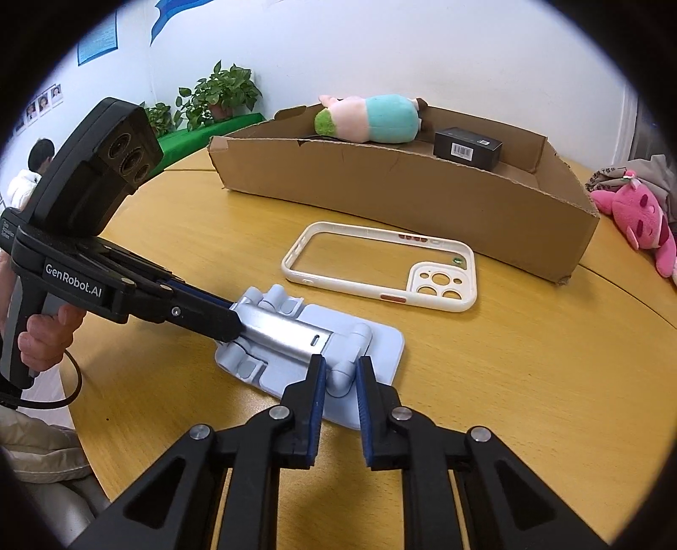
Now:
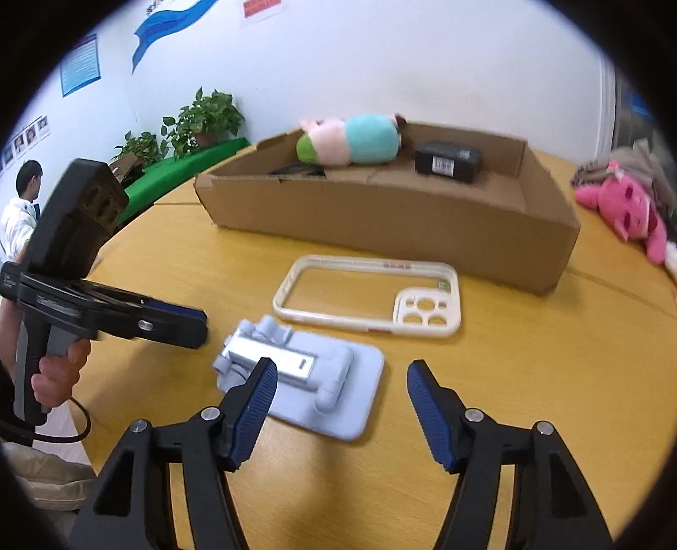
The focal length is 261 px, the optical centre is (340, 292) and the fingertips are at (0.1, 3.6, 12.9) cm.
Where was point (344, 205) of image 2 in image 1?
[365, 171]
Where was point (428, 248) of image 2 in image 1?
[446, 229]
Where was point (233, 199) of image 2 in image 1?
[247, 162]
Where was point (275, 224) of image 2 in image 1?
[289, 189]
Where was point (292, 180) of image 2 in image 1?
[311, 142]
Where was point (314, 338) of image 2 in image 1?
[328, 312]
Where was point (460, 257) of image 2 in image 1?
[477, 238]
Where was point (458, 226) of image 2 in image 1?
[479, 203]
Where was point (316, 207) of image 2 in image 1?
[335, 173]
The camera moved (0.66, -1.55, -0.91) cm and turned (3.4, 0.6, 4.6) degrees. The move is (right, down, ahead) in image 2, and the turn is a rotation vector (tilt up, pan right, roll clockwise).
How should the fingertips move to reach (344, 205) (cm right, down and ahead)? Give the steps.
Match in image 1: (365, 171)
Lens distortion: too large to triangulate
Estimated depth ≈ 22.1 cm
Right of the camera ≈ 0.4 cm
Down from the camera ≈ -7.7 cm
From the fingertips = (right, down, depth) - fingertips = (0.4, -7.7, 22.1) - (0.1, 3.6, 12.9) = (0.3, -11.3, 9.2) cm
Between the fingers? no
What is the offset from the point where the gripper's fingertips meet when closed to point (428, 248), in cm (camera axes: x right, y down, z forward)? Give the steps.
Match in image 1: (446, 229)
Lens distortion: too large to triangulate
Estimated depth ≈ 21.8 cm
Right of the camera ≈ 7.8 cm
Down from the camera ≈ -3.9 cm
From the fingertips = (right, down, depth) - fingertips = (7.8, -3.9, 21.8) - (0.1, 3.6, 12.9) = (7.7, -7.5, 8.9) cm
Between the fingers? no
